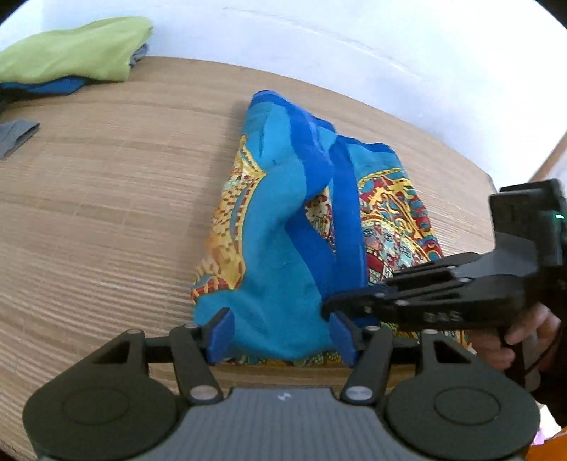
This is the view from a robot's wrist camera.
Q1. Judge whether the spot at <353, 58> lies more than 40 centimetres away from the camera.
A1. Yes

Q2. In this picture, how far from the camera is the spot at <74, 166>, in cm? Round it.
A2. 25

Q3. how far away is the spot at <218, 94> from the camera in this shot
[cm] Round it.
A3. 45

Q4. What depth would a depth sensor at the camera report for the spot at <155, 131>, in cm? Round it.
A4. 33

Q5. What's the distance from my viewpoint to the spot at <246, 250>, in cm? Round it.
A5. 21

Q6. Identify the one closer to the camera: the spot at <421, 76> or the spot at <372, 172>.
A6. spot at <372, 172>

